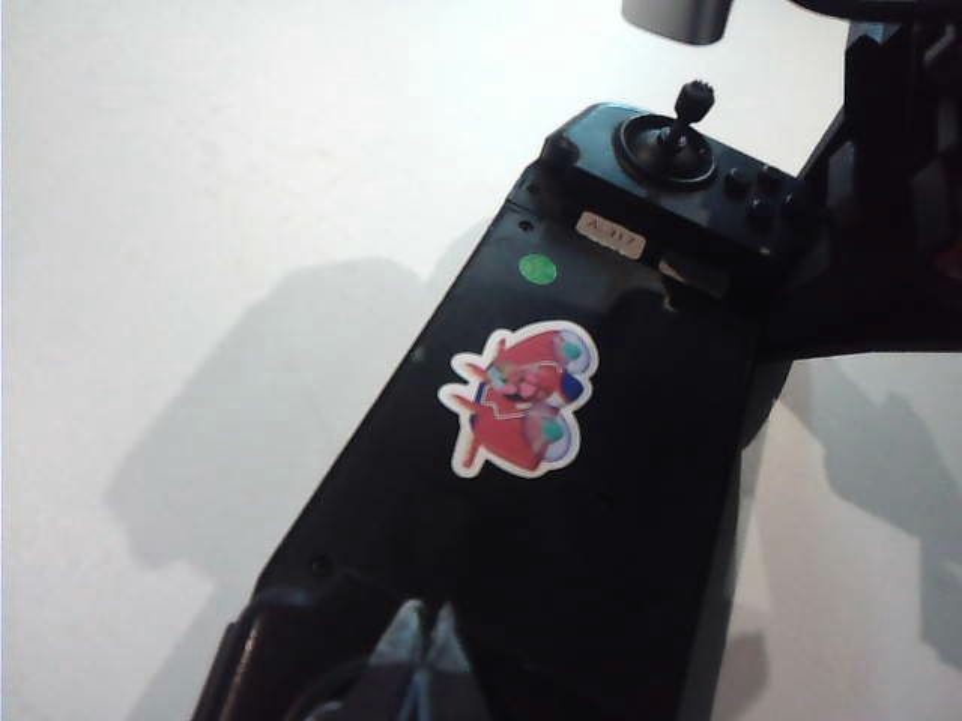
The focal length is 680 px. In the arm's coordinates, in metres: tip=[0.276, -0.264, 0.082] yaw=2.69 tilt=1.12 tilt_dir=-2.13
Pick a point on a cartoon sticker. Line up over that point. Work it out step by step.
Cartoon sticker: pixel (522, 394)
Spot straight below the gripper: (385, 701)
Offset right in the image ≈ 0.022 m
Offset up in the image ≈ 0.061 m
Image right, in the arm's axes = (cos(yaw), sin(yaw)) = (cos(2.69), sin(2.69)) = (-0.900, 0.436)
Image up, in the arm's axes = (-sin(yaw), cos(yaw)) = (-0.436, -0.900)
Move = offset right × image right + offset up × image up = 0.022 × (-0.900, 0.436) + 0.061 × (-0.436, -0.900) = (-0.046, -0.045) m
New position = tip + move = (0.276, -0.264) + (-0.046, -0.045) = (0.230, -0.309) m
Distance to move = √((-0.046)² + (-0.045)²) = 0.064 m
Lined up to begin with (within 0.02 m)? 0.064 ≥ 0.02, so no
